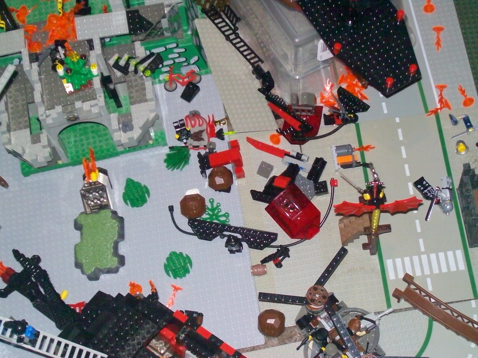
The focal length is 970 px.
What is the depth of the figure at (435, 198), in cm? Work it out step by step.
Edge pixels: (425, 179), (425, 220)
Physical size ≈ 5.1 cm
Size in the image = 220 − 179 = 41 px
Depth = focal length × physical size ÷ size in the image = 970 × 5.1 ÷ 41 = 120.7 cm
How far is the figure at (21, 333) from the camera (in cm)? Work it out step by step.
Edge pixels: (5, 321), (34, 344)
Physical size ≈ 4.5 cm
Size in the image = √((34 − 5)² + (344 − 321)²) = 37 px
Depth = focal length × physical size ÷ size in the image = 970 × 4.5 ÷ 37 = 118.0 cm
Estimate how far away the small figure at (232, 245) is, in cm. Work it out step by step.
Edge pixels: (233, 235), (233, 254)
Physical size ≈ 2.3 cm
Size in the image = 254 − 235 = 19 px
Depth = focal length × physical size ÷ size in the image = 970 × 2.3 ÷ 19 = 117.4 cm
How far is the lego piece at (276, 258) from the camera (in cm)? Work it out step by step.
Edge pixels: (262, 264), (286, 247)
Physical size ≈ 3.7 cm
Size in the image = √((286 − 262)² + (264 − 247)²) = 29 px
Depth = focal length × physical size ÷ size in the image = 970 × 3.7 ÷ 29 = 123.8 cm
